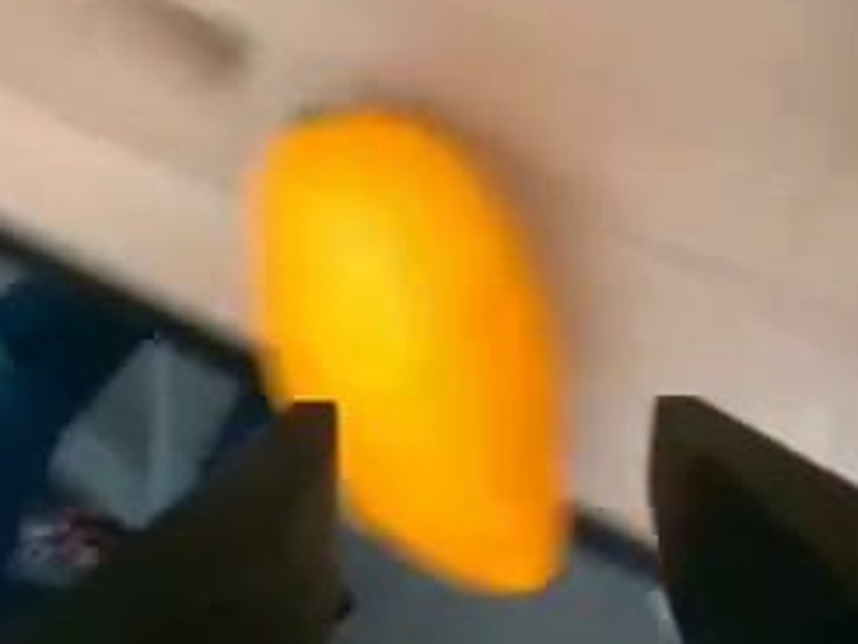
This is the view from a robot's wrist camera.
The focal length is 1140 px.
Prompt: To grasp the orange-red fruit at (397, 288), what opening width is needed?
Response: 59 millimetres

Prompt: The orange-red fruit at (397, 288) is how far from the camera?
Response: 207 millimetres

